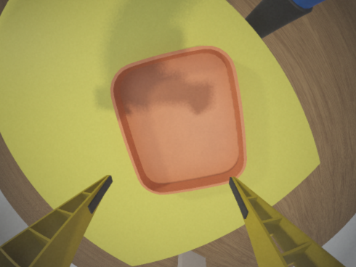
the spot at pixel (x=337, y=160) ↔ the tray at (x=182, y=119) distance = 1956 mm
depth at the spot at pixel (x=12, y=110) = 259 mm
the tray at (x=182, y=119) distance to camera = 245 mm
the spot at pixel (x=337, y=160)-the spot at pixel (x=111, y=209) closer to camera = the spot at pixel (x=111, y=209)
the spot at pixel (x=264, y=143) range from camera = 253 mm
